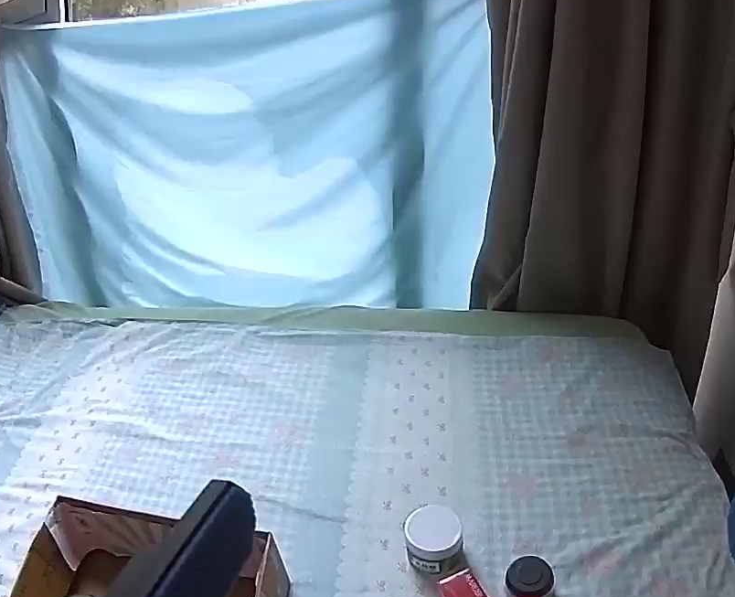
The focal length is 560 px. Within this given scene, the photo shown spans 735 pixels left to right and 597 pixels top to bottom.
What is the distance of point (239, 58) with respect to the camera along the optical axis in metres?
1.12

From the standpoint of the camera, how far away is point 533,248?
1.00 m

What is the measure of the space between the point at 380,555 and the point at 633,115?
2.635 feet

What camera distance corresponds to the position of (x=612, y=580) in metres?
0.55

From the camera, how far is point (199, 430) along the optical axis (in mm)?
857

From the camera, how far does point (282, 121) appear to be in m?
1.18

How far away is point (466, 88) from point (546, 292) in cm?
45.0

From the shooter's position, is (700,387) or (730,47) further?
(700,387)

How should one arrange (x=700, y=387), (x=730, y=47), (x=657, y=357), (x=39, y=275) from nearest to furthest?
(x=730, y=47), (x=657, y=357), (x=700, y=387), (x=39, y=275)

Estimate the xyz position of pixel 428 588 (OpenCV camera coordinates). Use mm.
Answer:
(59, 339, 594)

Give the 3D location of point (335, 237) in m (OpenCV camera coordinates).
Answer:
(-0.078, -0.143, 1.313)

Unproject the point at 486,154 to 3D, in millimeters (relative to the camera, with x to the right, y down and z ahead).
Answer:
(241, -302, 1129)

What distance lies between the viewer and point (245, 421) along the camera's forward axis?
0.86 m

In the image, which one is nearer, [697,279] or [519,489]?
[519,489]

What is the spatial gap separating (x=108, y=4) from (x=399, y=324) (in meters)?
1.05

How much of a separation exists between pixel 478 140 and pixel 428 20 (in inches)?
10.87

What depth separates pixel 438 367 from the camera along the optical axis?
93.5 centimetres

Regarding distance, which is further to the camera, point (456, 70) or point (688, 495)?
point (456, 70)

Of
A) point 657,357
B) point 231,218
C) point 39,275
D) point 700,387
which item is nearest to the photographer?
point 657,357

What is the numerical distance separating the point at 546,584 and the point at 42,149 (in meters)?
1.51

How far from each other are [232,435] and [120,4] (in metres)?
1.04

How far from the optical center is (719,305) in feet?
3.08

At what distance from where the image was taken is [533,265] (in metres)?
1.02
